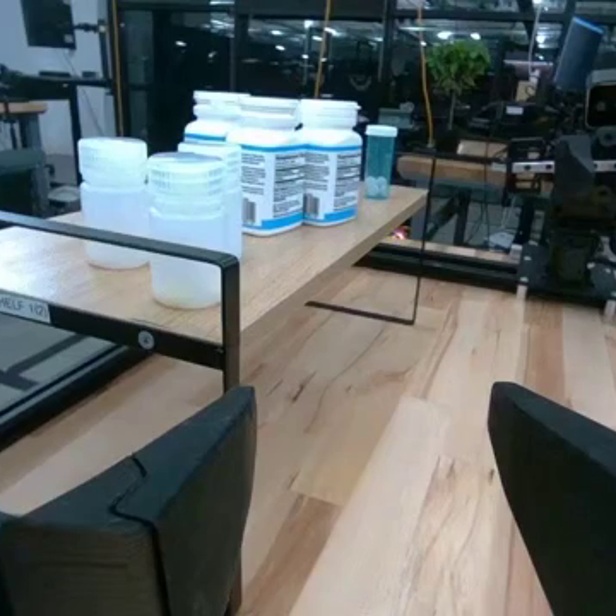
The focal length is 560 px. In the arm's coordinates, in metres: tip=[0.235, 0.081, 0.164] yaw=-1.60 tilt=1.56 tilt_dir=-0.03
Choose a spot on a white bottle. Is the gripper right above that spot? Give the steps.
White bottle: at (329, 137)
Spot straight below the gripper: below the image
Offset right in the image ≈ -0.010 m
Offset up in the image ≈ 0.291 m
Image right, in the arm's axes = (cos(yaw), sin(yaw)) = (cos(-1.60), sin(-1.60)) = (-0.029, -1.000)
Image up, in the arm's axes = (-sin(yaw), cos(yaw)) = (1.000, -0.029)
Move = offset right × image right + offset up × image up = -0.010 × (-0.029, -1.000) + 0.291 × (1.000, -0.029) = (0.291, 0.002) m
Target = tip + move = (0.235, 0.081) + (0.291, 0.002) = (0.526, 0.083) m
Distance to move = √(0.291² + 0.002²) = 0.291 m
Lined up (within 0.02 m)? 0.291 ≥ 0.02, so no
